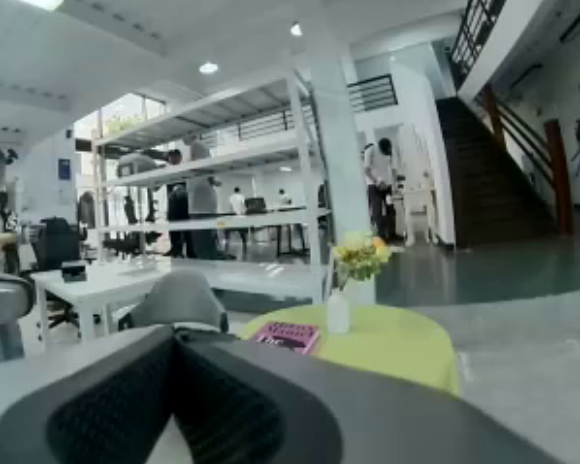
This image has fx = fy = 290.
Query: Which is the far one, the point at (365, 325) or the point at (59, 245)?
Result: point at (59, 245)
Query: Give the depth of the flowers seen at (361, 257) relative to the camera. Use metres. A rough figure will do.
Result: 0.9
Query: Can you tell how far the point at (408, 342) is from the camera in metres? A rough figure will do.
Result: 0.9
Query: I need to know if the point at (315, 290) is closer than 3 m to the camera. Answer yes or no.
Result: Yes.
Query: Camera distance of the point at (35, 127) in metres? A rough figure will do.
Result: 3.6
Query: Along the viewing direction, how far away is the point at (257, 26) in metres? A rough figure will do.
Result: 2.2
